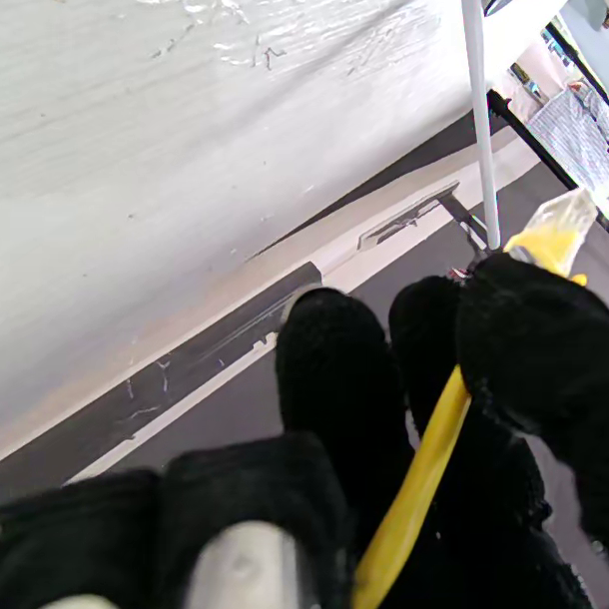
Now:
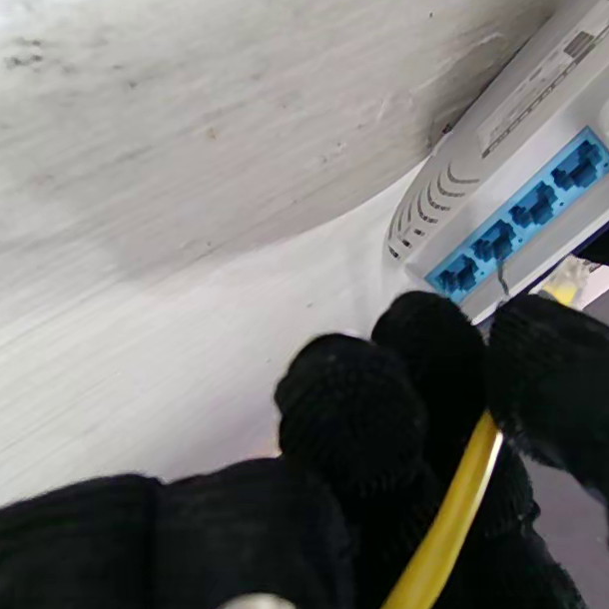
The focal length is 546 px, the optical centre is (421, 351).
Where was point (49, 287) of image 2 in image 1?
out of view
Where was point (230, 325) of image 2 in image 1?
[49, 220]
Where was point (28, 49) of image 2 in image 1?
out of view
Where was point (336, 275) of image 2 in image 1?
[159, 186]
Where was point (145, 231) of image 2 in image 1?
out of view
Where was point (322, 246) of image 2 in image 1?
[148, 149]
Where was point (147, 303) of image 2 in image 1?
out of view
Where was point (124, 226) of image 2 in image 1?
out of view
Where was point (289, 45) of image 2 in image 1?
out of view
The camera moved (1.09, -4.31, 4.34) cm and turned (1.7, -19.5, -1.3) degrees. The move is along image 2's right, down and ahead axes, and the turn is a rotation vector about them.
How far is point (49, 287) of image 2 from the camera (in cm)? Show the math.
In image 1: out of view, so can't triangulate
Estimated depth ~ 14.9 cm
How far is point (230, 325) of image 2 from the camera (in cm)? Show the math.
In image 1: (49, 220)
Lens distortion: small
Corrected for the turn = (49, 220) rotated by (-1.7, 19.5, 1.3) degrees = (281, 249)
Disparity in y = 249 - 325 = -76 px
Pixels from centre = 249 - 351 = -102 px
Depth = (focal length * move down - pixels from centre * move ahead) / disparity = (546 * (-4.31) - (-102) * 4.34) / (-76) = (-2353.26 - (-442.68)) / (-76) = -1910.58 / (-76) = 25.1 cm
